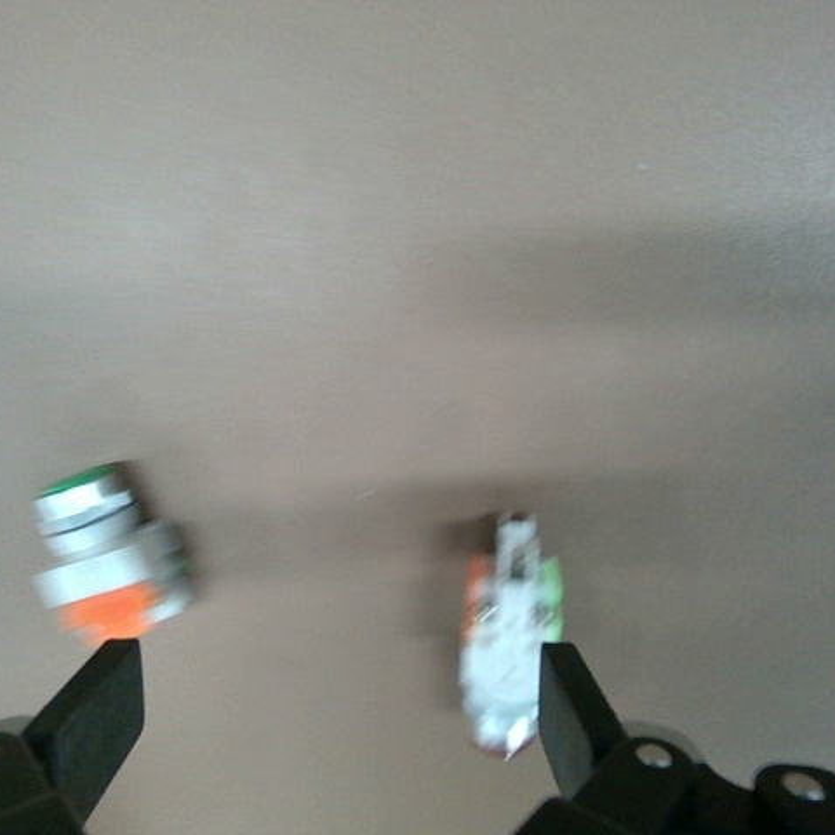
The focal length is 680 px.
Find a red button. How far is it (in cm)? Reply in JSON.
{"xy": [105, 554], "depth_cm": 24.5}
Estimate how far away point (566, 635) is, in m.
0.263
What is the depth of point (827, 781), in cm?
9.5
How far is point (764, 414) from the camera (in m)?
0.234
